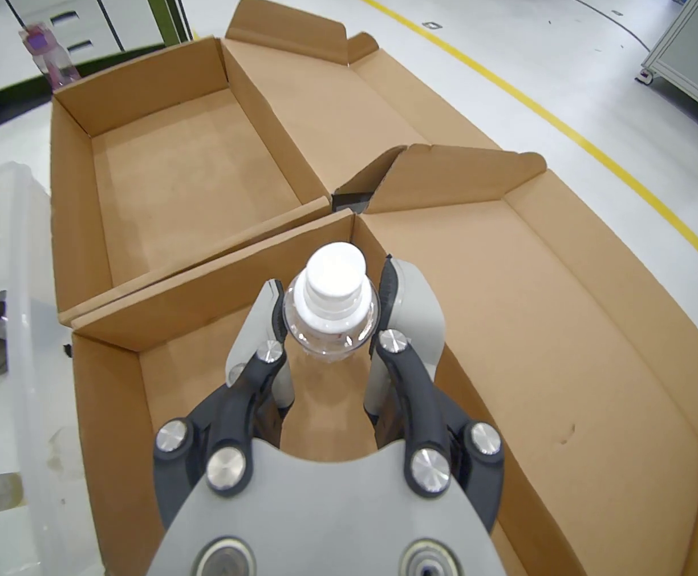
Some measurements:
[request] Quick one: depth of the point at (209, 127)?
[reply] 340 mm
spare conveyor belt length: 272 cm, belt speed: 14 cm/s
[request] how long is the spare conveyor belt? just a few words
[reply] 272 cm
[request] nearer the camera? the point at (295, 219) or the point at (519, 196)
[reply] The point at (295, 219)
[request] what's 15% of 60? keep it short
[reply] It's 9
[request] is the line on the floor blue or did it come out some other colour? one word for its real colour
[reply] Yellow
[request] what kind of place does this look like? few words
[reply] a lab or workshop
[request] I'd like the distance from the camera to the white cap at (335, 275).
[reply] 89 mm
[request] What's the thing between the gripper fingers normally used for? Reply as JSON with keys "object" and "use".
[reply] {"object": "clear bottle", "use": "holding liquid"}
